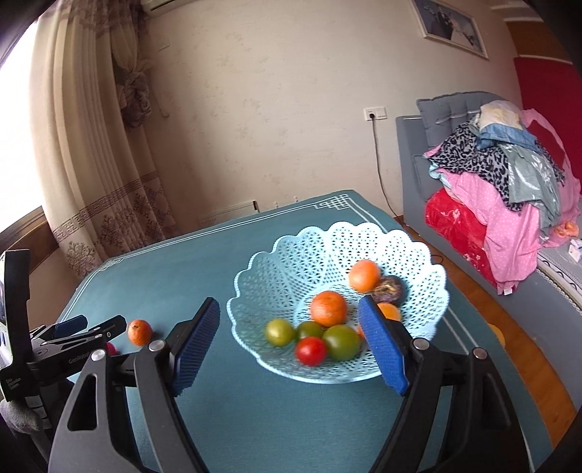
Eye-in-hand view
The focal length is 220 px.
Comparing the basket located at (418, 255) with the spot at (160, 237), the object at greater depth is the spot at (160, 237).
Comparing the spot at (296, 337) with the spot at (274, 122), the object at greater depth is the spot at (274, 122).
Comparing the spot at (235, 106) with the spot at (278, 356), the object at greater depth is the spot at (235, 106).
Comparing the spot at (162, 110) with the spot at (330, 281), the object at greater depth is the spot at (162, 110).
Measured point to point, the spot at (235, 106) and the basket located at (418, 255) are 1.393 metres apart.
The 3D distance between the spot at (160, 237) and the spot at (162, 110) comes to 0.839 metres.
